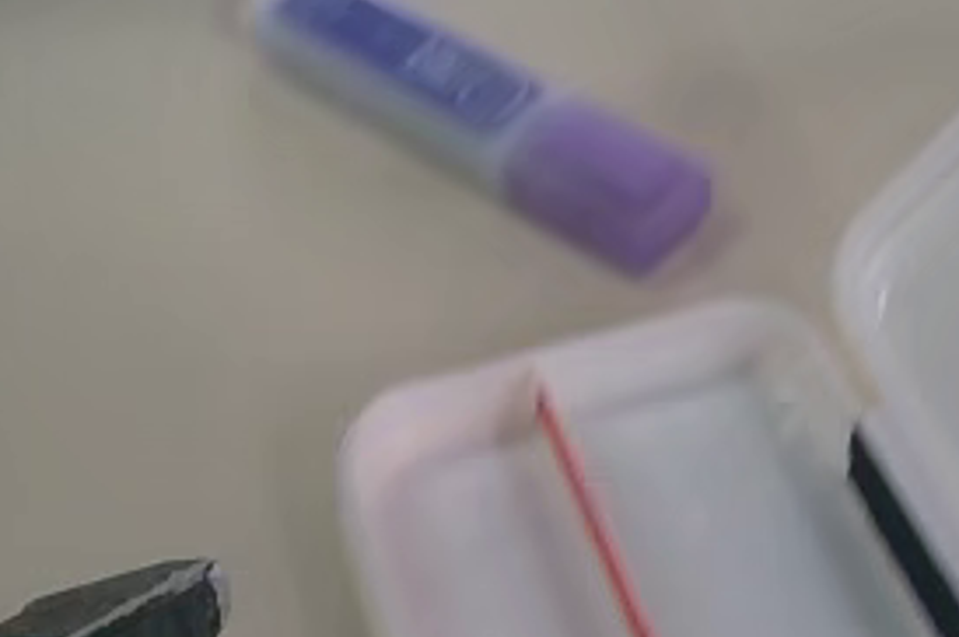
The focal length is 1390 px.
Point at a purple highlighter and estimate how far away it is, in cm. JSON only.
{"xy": [610, 187], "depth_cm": 26.7}
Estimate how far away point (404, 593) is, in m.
0.23
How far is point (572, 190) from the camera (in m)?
0.27
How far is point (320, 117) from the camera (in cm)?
30.2
